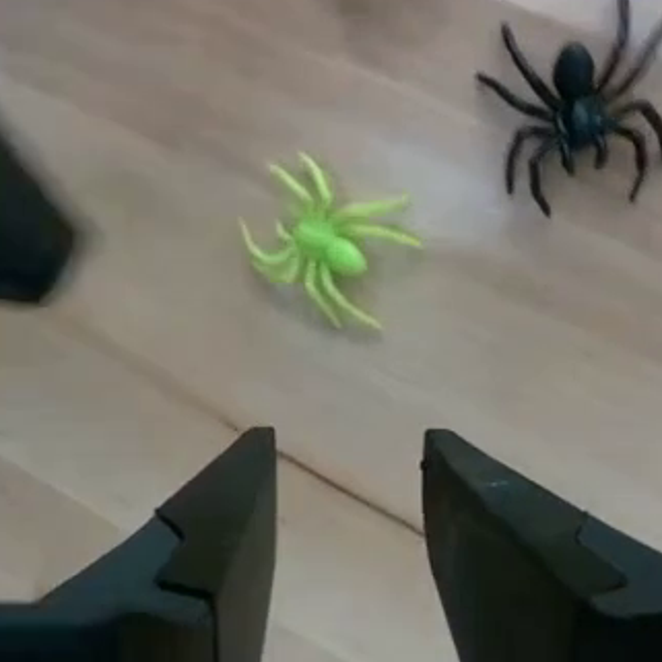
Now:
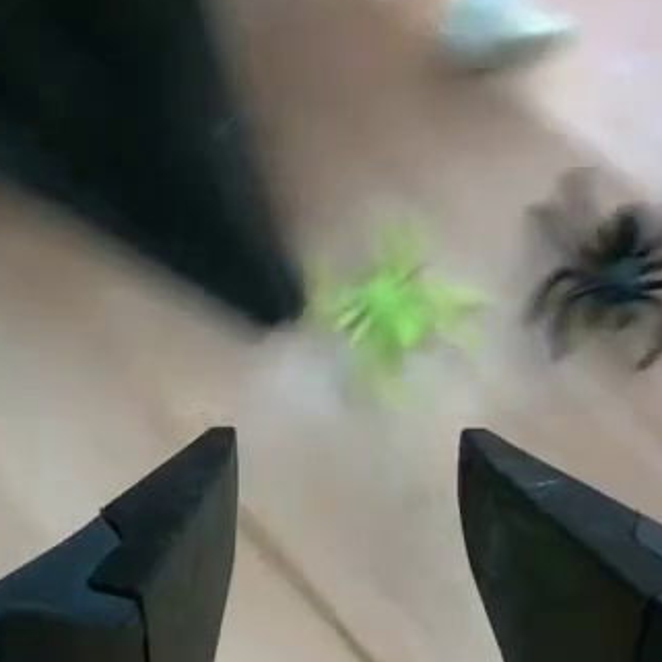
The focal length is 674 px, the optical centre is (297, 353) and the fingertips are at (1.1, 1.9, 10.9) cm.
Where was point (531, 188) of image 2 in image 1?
[467, 60]
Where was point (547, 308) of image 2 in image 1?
[518, 173]
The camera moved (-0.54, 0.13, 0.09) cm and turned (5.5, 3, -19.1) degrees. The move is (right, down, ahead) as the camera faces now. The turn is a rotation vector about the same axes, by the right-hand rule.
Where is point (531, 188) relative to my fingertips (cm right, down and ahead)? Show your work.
In image 1: (467, 60)
Lens distortion: small
With the camera's turn undone = (467, 60) rotated by (-5.5, -3, 19.1) degrees = (498, 198)
Parallax in x = 498 - 531 = -33 px
Pixels from centre = 498 - 297 = 201 px
Depth = (focal length · move right - pixels from centre · move ahead) / parallax = (674 · (-0.54) - 201 · 0.09) / (-33) = (-363.96 - 18.09) / (-33) = -382.05 / (-33) = 11.6 cm
Right of the camera = (x - centre x) · depth / focal length = (531 - 297) · 11.6 / 674 = 4.0 cm
Down from the camera = (y - centre y) · depth / focal length = (188 - 353) · 11.6 / 674 = -2.8 cm
Offset = (right, down, depth) - fingertips = (4.0, -2.8, 11.6) - (1.1, 1.9, 10.9) = (2.9, -4.7, 0.7) cm
Between the fingers? no
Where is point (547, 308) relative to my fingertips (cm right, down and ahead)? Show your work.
In image 1: (518, 173)
Lens distortion: small
With the camera's turn undone = (518, 173) rotated by (-5.5, -3, 19.1) degrees = (512, 315)
Parallax in x = 512 - 547 = -35 px
Pixels from centre = 512 - 297 = 215 px
Depth = (focal length · move right - pixels from centre · move ahead) / parallax = (674 · (-0.54) - 215 · 0.09) / (-35) = (-363.96 - 19.35) / (-35) = -383.31 / (-35) = 11.0 cm
Right of the camera = (x - centre x) · depth / focal length = (547 - 297) · 11.0 / 674 = 4.1 cm
Down from the camera = (y - centre y) · depth / focal length = (308 - 353) · 11.0 / 674 = -0.7 cm
Offset = (right, down, depth) - fingertips = (4.1, -0.7, 11.0) - (1.1, 1.9, 10.9) = (3.0, -2.6, 0.1) cm
Between the fingers? no
